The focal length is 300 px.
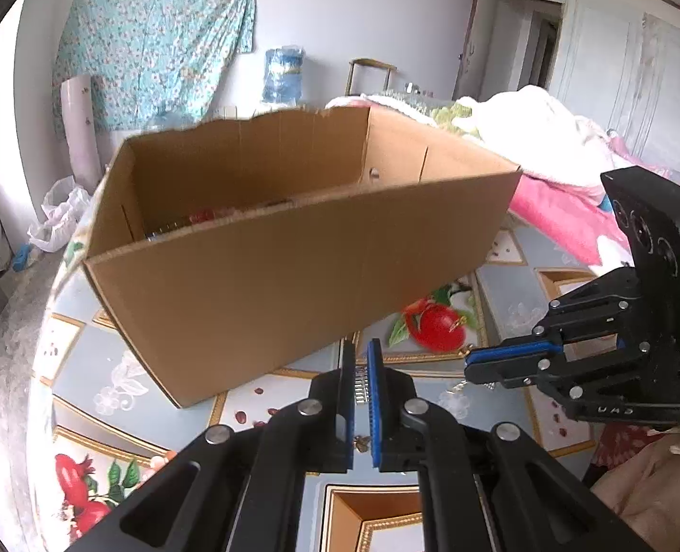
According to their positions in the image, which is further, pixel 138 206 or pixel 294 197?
pixel 294 197

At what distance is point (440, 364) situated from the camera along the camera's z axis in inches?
7.46

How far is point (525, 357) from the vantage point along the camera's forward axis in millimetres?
135

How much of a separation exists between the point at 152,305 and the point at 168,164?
8.41 inches

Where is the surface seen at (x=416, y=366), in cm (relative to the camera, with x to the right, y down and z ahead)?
(5.1, 6.2, 18.7)

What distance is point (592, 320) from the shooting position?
0.416 ft

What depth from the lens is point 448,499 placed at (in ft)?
0.146

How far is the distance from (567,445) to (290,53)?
6.519 feet

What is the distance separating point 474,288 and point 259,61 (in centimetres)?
201.0

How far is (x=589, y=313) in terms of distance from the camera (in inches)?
5.13

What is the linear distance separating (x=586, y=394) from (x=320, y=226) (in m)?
0.147

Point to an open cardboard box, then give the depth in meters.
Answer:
[280, 264], 0.123 meters

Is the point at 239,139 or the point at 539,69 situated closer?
the point at 239,139

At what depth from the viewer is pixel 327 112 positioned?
311 millimetres

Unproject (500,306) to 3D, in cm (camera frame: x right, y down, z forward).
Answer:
(14.6, 2.8, 23.9)

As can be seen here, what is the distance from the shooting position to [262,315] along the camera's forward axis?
0.449 ft

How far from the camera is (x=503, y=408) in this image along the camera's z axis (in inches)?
6.36

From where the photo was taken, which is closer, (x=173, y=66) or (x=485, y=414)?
(x=485, y=414)
